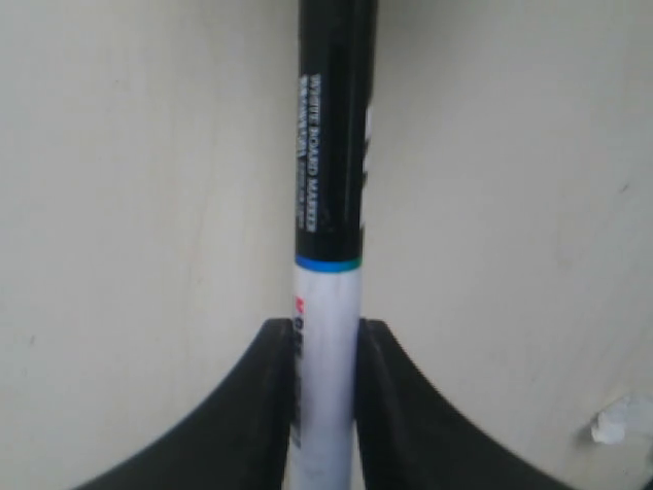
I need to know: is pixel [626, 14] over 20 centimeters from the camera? no
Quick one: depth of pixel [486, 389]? 19.7 centimeters
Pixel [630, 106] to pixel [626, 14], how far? 2.5 centimeters
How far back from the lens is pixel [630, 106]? 14.1 centimeters
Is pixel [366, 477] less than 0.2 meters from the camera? yes
